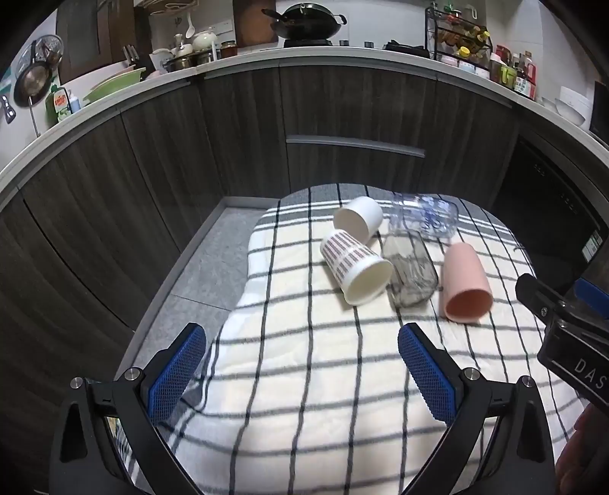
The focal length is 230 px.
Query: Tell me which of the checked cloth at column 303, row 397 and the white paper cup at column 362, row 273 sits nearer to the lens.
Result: The checked cloth.
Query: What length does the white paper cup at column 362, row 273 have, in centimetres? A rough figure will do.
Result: 10 centimetres.
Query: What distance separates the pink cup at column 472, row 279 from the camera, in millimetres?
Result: 235 millimetres.
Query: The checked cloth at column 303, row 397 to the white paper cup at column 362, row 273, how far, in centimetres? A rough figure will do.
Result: 16 centimetres.
